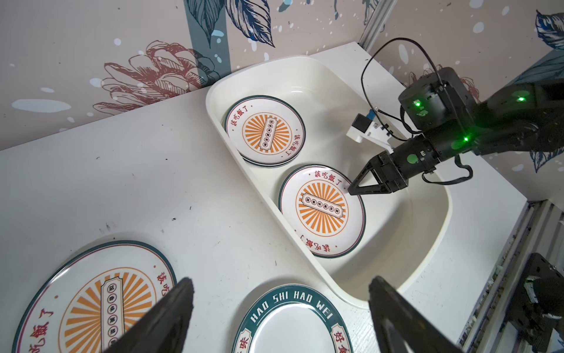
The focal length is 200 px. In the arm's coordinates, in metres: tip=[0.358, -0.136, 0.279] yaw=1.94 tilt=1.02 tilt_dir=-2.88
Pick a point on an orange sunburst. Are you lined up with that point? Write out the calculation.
Orange sunburst: at (253, 126)
Going straight down, the gripper lands at: (249, 297)
Offset right in the image ~ -0.016 m, ignoring height (the point only appears right of the landing spot because of the viewpoint)
Offset up in the image ~ 0.308 m
Image right, in the arm's axes = (cos(yaw), sin(yaw)) = (cos(1.94), sin(1.94)) = (-0.361, 0.933)
Image up, in the arm's axes = (-sin(yaw), cos(yaw)) = (-0.933, -0.361)
Move = offset right * image right + offset up * image up = -0.016 * (-0.361, 0.933) + 0.308 * (-0.933, -0.361) = (-0.282, -0.126) m
Goal = tip + move = (0.358, -0.136) + (-0.282, -0.126) = (0.076, -0.262) m
Distance to move = sqrt((-0.282)**2 + (-0.126)**2) = 0.309 m
Lined up (within 0.02 m)? 0.309 >= 0.02, so no
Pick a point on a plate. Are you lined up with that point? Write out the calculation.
Plate: at (292, 320)
Going straight down, the gripper lands at: (249, 297)
Offset right in the image ~ 0.070 m
Offset up in the image ~ -0.029 m
Image right, in the arm's axes = (cos(yaw), sin(yaw)) = (cos(1.94), sin(1.94)) = (-0.361, 0.933)
Image up, in the arm's axes = (-sin(yaw), cos(yaw)) = (-0.933, -0.361)
Move = offset right * image right + offset up * image up = 0.070 * (-0.361, 0.933) + (-0.029) * (-0.933, -0.361) = (0.002, 0.076) m
Goal = tip + move = (0.358, -0.136) + (0.002, 0.076) = (0.360, -0.060) m
Distance to move = sqrt(0.002**2 + 0.076**2) = 0.076 m
Lined up (within 0.02 m)? 0.076 >= 0.02, so no
